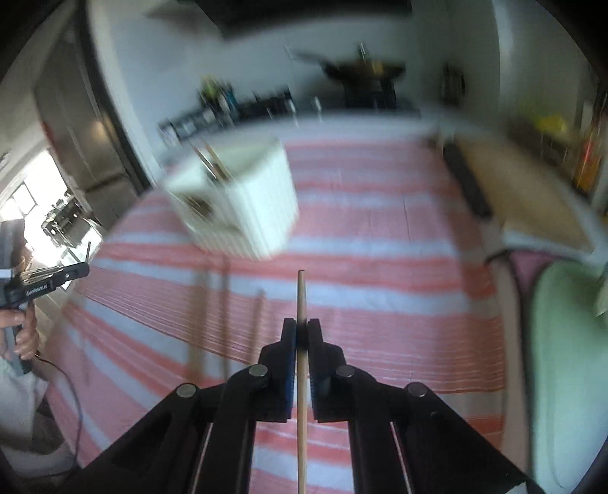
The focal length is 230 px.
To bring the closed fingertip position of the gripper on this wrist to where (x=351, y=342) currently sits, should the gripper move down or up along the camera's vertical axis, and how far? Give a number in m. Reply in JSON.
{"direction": "down", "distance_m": 0.047}

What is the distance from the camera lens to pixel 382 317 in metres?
0.239

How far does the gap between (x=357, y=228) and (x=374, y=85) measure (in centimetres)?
63.5

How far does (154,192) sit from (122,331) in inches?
19.67

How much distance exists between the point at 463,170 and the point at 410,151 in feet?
0.624

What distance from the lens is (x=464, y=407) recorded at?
0.483 ft

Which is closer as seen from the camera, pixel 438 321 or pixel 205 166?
pixel 438 321

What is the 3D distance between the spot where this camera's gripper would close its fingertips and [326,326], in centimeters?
12.6

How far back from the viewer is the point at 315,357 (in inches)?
3.21

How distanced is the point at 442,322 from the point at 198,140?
0.911m

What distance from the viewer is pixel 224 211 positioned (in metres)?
0.272

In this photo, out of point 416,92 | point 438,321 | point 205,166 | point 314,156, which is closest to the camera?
point 438,321

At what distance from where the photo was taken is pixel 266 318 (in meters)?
0.268

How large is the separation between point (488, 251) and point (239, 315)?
337 millimetres

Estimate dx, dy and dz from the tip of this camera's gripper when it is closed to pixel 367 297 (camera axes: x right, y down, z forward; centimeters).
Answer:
(7.6, 0.4, 13.0)

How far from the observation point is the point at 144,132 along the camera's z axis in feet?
2.273

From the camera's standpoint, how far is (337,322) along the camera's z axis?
24.8 cm

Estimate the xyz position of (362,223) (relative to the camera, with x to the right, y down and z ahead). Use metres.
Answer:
(0.093, -0.058, 0.338)

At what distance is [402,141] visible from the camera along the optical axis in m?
0.518

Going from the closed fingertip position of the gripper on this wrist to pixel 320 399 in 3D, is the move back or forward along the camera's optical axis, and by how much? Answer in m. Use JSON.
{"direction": "back", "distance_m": 0.066}

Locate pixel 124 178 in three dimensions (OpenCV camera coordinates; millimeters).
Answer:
(-858, -408, 843)

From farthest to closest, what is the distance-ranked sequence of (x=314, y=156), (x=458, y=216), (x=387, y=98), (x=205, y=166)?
1. (x=387, y=98)
2. (x=314, y=156)
3. (x=205, y=166)
4. (x=458, y=216)

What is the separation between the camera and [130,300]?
32.8 centimetres

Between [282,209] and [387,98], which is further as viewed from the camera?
[387,98]

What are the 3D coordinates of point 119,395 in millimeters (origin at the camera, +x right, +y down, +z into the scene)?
(-254, 187, 214)

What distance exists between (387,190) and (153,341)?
0.451m

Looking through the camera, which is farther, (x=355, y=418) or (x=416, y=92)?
(x=416, y=92)
